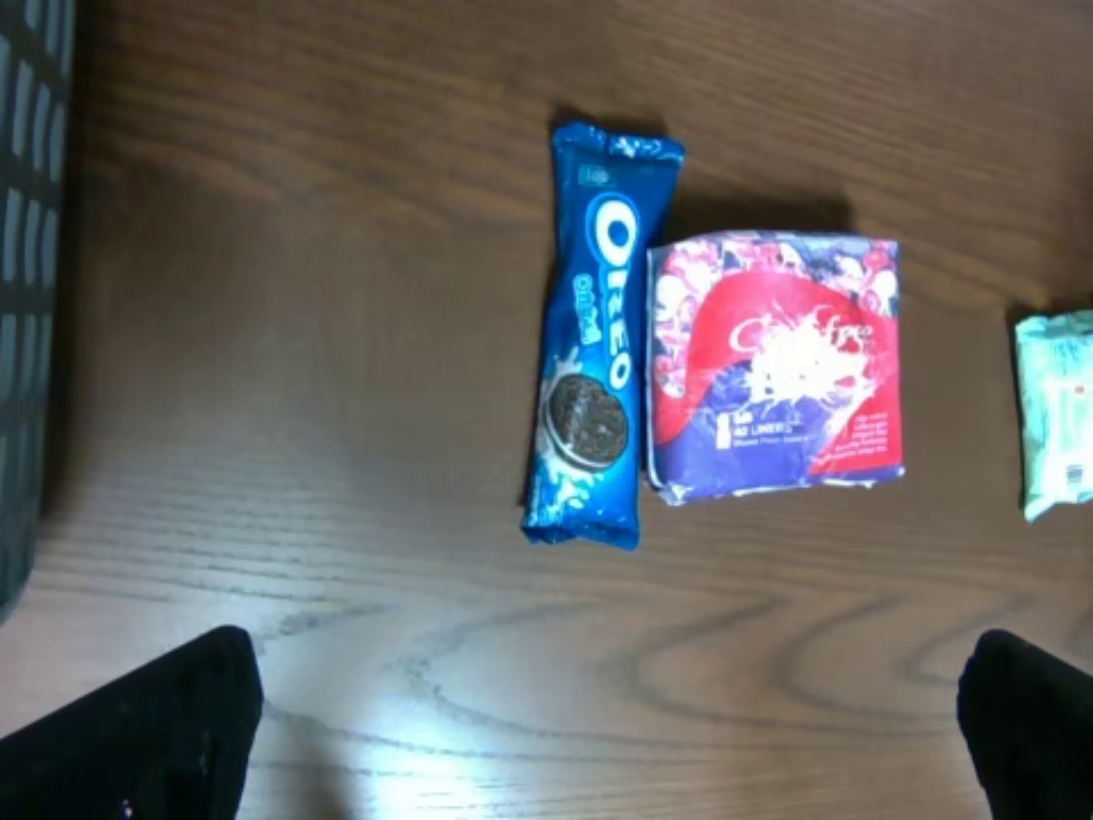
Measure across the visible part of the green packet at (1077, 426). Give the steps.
Actual size ≈ 12.1 cm
Opposite edges: (1071, 313), (1081, 502)
Size in pixels = √((1081 - 1071)² + (502 - 313)²) = 189 px
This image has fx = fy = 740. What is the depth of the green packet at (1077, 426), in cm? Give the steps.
Depth = focal length · actual size / size in pixels = 740 · 12.1 / 189 = 47.4 cm
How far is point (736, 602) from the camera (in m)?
0.414
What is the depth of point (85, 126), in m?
0.291
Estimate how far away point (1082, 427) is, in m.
0.462
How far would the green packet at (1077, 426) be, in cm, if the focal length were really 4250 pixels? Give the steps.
Depth = focal length · actual size / size in pixels = 4250 · 12.1 / 189 = 272.1 cm
